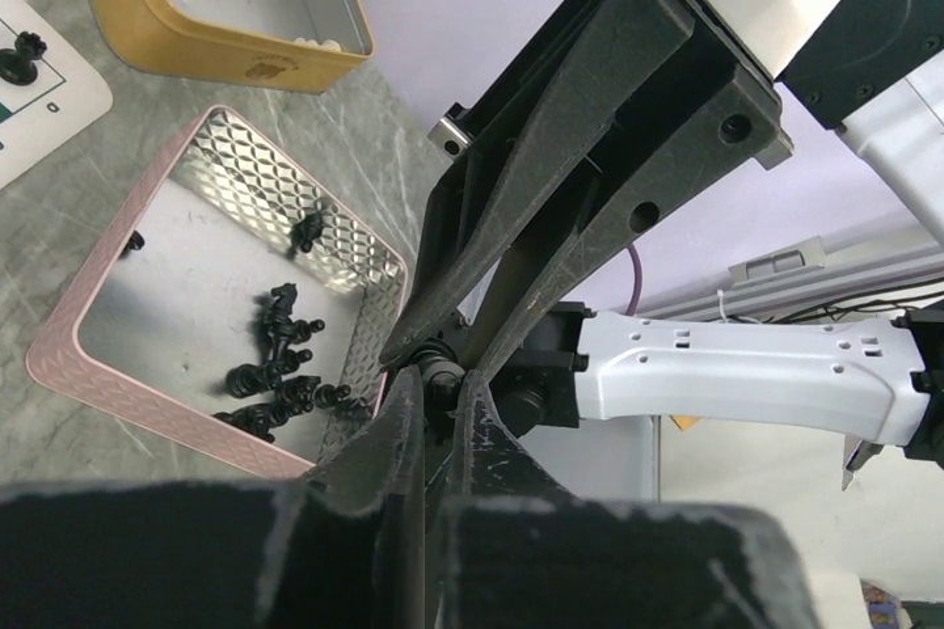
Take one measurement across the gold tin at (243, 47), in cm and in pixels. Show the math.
Actual size ≈ 19.1 cm
Edge pixels: (110, 47), (373, 47)
Apparent size = 373 − 110 = 263 px
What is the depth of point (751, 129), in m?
0.152
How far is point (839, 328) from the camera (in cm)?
34.7
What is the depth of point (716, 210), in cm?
61.7
